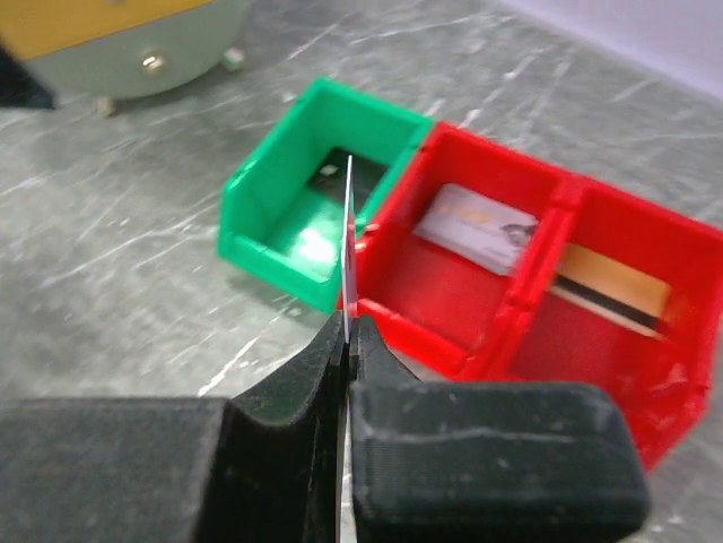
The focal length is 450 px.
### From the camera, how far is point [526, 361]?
Approx. 0.354 m.

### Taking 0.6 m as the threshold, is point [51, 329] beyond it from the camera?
No.

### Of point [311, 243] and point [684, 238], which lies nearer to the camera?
Point [684, 238].

